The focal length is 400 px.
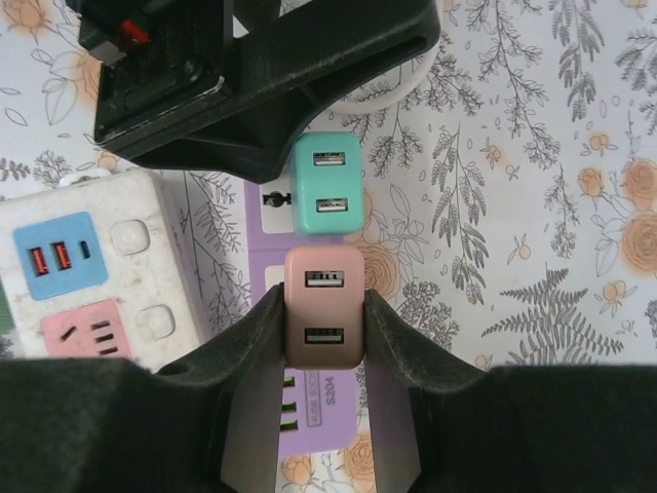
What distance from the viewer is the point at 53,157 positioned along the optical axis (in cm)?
21.1

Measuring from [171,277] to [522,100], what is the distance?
232mm

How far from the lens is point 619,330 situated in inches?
10.36

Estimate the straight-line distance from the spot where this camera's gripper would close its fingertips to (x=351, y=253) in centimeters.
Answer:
2.7

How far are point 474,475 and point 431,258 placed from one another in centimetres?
20.9

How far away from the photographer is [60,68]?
0.212 m

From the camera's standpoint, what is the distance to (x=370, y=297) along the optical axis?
131 mm

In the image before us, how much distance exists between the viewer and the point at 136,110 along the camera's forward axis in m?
0.111

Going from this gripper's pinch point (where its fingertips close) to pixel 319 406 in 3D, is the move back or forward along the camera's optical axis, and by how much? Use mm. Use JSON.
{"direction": "forward", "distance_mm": 52}

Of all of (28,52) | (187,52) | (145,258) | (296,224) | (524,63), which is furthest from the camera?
(524,63)

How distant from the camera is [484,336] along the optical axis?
248 mm

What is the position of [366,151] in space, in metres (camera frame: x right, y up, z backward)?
(0.021, 0.055, -0.238)

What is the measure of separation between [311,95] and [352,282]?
0.191ft

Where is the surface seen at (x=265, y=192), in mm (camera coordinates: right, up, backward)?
(-32, 26, -198)

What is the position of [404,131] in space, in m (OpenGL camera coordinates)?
(0.045, 0.068, -0.241)

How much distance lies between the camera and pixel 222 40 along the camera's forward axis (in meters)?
0.102

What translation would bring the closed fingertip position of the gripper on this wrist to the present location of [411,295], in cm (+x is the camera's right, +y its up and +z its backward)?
(5.0, -1.1, -9.2)

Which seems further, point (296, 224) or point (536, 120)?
point (536, 120)

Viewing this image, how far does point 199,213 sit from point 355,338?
0.132 meters

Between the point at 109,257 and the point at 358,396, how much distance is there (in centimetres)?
15.1

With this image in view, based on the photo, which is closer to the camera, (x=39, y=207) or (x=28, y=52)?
(x=39, y=207)

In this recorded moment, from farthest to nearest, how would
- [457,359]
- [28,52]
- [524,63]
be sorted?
[524,63] > [28,52] > [457,359]

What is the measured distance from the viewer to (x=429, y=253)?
0.798 feet

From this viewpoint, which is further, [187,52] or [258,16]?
[258,16]

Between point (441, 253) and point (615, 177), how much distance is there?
0.132 metres

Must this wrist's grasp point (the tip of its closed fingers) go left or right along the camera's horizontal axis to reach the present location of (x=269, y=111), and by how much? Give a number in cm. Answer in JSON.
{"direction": "left", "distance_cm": 1.9}

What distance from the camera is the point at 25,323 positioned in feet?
0.594
